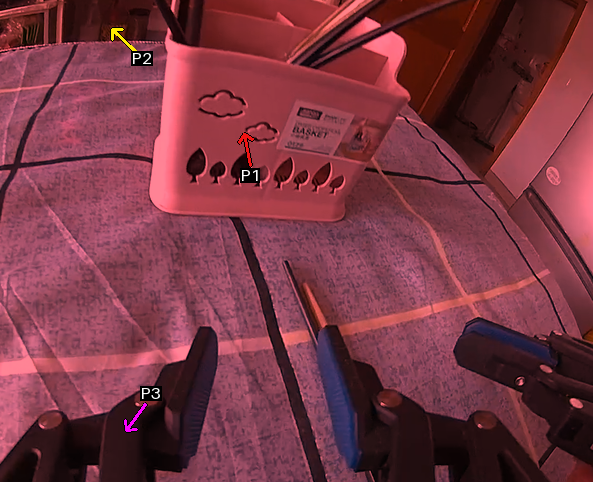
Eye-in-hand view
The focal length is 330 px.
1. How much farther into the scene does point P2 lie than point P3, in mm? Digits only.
931
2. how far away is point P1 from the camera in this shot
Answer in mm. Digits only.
179
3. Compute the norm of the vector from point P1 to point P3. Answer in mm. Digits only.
159
